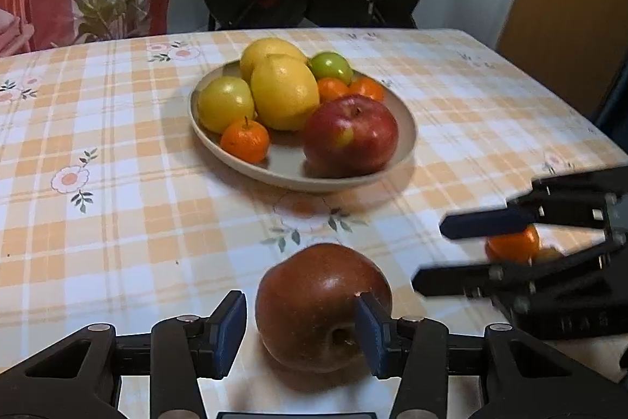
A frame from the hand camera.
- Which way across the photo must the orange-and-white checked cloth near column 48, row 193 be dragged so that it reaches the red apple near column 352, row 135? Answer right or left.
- Right.
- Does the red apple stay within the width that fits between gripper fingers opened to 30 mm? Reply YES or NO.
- NO.
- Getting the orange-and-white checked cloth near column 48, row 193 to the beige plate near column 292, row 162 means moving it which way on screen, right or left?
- Right.
